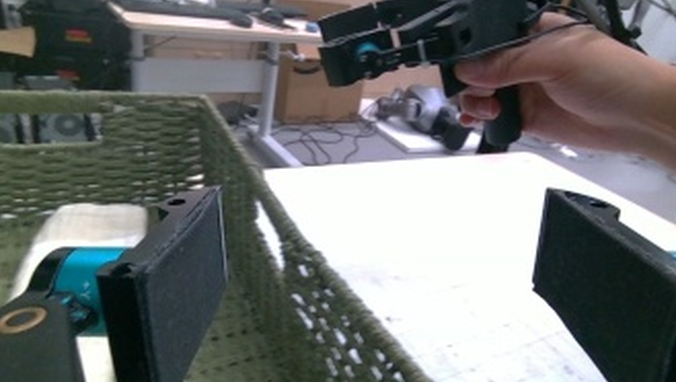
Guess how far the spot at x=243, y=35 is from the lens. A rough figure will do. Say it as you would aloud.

one hundred forty-nine centimetres

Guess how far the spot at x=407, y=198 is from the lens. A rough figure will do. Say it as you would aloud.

fifty-seven centimetres

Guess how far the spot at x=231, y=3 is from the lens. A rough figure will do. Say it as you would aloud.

one hundred eighty-four centimetres

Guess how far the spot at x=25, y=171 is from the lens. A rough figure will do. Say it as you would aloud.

thirty-eight centimetres

